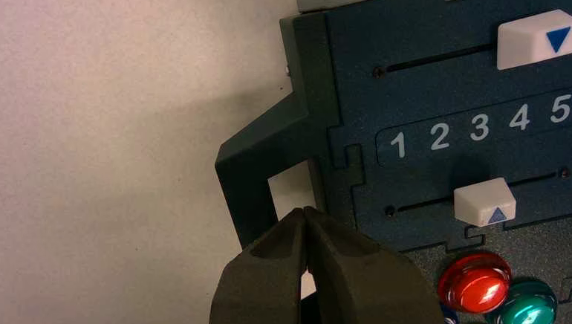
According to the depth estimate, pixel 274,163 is 11 centimeters from the camera.
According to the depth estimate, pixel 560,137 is 12 centimeters from the camera.
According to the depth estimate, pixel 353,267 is 8 centimeters from the camera.
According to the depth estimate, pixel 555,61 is 10 centimeters from the camera.
